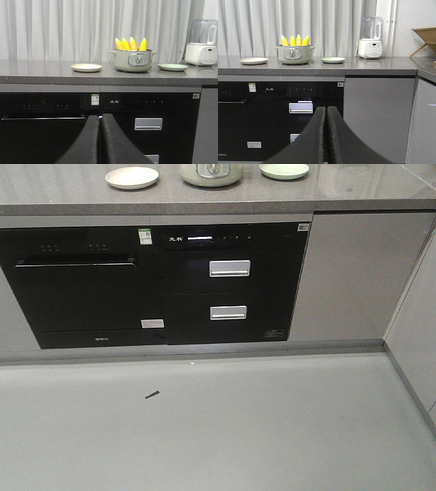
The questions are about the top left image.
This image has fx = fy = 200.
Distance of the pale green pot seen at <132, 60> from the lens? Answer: I'd estimate 117.9 cm.
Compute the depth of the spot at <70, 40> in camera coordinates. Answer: Roughly 163.0 cm from the viewpoint.
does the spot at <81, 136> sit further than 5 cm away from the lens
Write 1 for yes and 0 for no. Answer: 1
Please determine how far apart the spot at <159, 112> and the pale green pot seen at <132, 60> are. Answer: approx 34.0 cm
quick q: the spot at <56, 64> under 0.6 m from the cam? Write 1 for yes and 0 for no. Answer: 0
